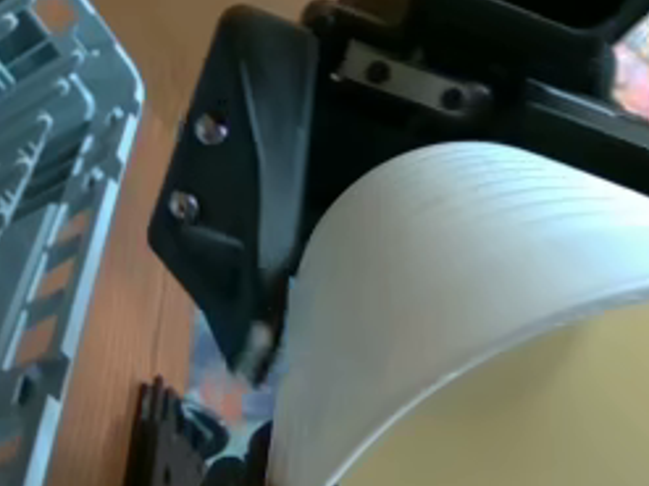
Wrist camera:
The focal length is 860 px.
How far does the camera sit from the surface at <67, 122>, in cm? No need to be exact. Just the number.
62
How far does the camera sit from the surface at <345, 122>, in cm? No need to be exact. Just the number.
22
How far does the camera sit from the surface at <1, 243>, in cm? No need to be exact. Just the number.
50
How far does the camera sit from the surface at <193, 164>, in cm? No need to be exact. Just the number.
19
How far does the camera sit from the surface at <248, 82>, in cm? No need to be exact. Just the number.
18
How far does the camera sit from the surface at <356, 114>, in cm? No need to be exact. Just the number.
22
